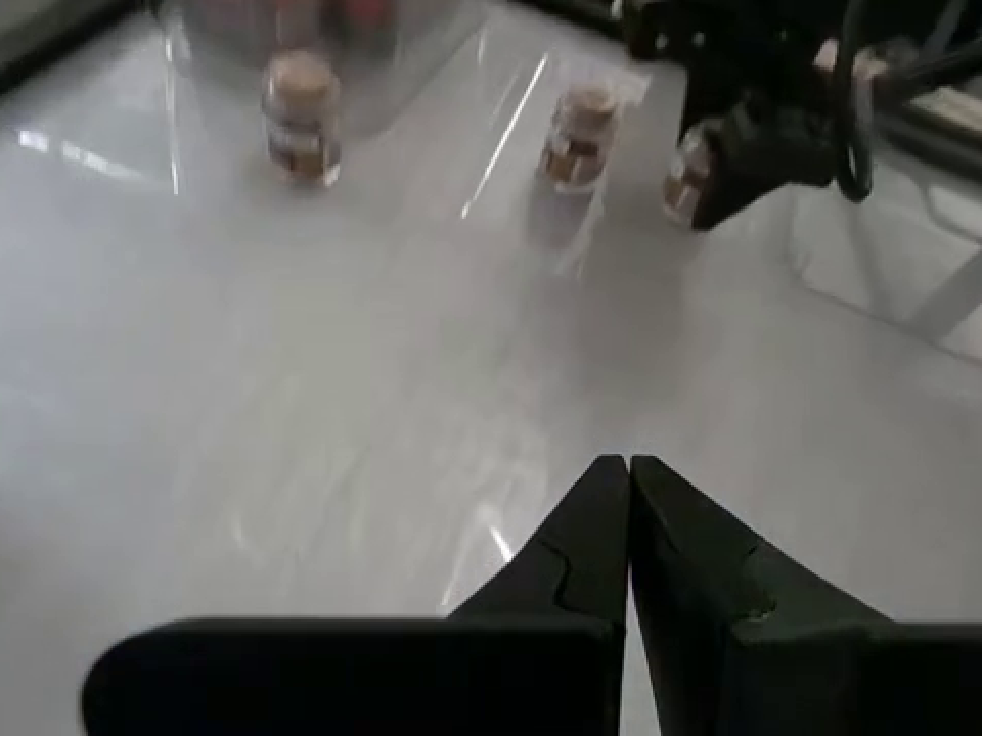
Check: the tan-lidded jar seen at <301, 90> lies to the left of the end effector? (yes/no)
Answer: Yes
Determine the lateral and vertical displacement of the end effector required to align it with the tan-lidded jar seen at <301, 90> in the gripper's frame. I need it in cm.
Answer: Left: 14.8 cm, up: 7.7 cm
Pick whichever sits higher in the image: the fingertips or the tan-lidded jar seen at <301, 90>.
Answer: The tan-lidded jar seen at <301, 90>
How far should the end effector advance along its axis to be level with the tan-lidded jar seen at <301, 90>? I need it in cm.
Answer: 26.7 cm
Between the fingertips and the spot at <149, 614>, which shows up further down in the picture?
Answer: The spot at <149, 614>
